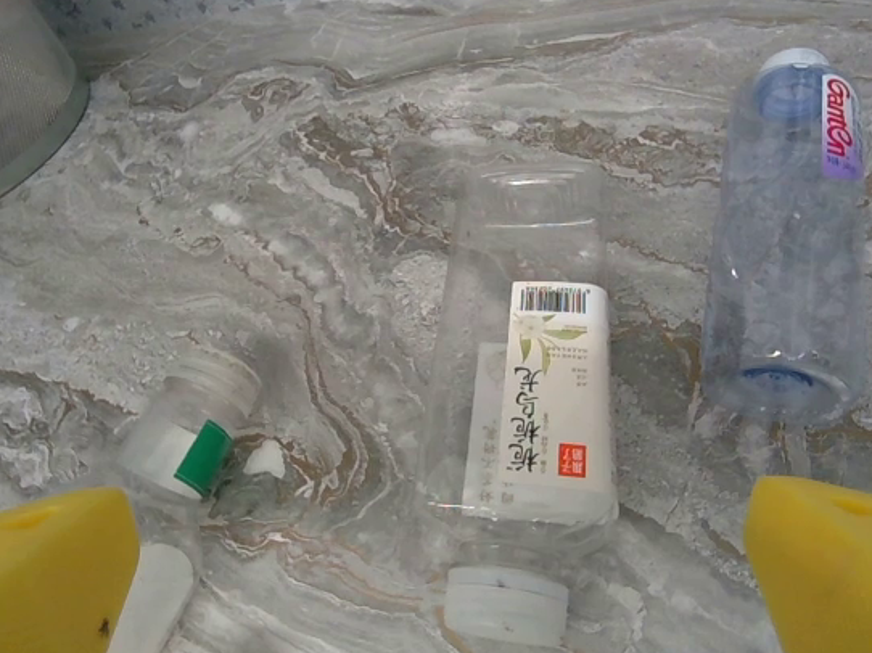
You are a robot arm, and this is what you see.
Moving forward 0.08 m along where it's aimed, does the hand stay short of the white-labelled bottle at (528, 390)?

Yes.

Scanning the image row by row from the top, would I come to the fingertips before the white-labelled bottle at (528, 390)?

No.

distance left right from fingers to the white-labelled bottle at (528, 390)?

It comes to 0.033 m right.

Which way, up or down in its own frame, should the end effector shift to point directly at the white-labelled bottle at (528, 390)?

The gripper should go down.

